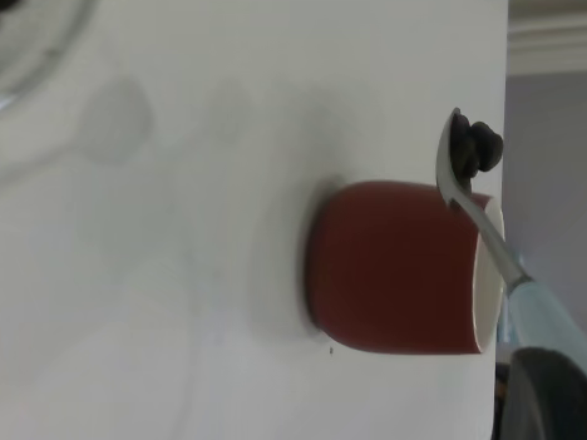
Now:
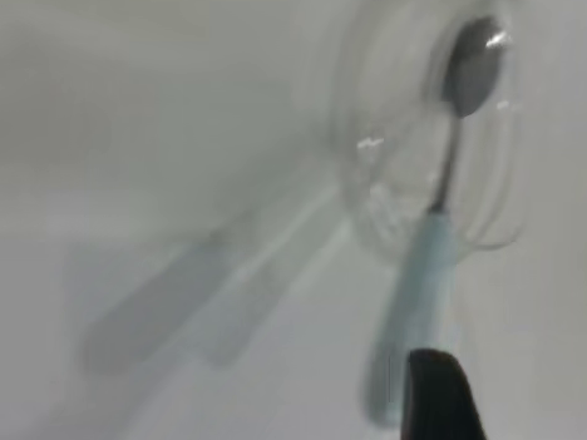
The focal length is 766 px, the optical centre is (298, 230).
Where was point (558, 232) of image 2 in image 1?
[111, 351]
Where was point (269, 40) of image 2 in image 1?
out of view
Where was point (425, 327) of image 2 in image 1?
out of view
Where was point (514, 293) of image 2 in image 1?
out of view
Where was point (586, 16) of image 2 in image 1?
[93, 78]
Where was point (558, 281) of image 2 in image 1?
[125, 402]
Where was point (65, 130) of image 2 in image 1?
out of view
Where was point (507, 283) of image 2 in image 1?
out of view
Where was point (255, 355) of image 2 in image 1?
out of view
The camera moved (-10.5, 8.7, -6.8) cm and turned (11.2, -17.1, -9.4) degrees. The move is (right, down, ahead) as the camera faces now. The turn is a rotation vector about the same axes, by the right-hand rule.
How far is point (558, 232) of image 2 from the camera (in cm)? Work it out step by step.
Same point in image 1: (111, 351)
Lens distortion: small
Without the rotation = (111, 351) rotated by (-11.2, 17.1, 9.4) degrees = (310, 491)
Shift in y = 491 − 232 = 259 px
Pixels from centre = 491 − 230 = 261 px
Depth = (focal length × move down − pixels from centre × move ahead) ÷ shift = (766 × 8.7 − 261 × (-6.8)) ÷ 259 = (6664.2 − (-1774.8)) ÷ 259 = 8439 ÷ 259 = 32.6 cm
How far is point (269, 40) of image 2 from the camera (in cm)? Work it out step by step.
Same point in image 1: out of view, so can't triangulate
Depth ≈ 19.4 cm
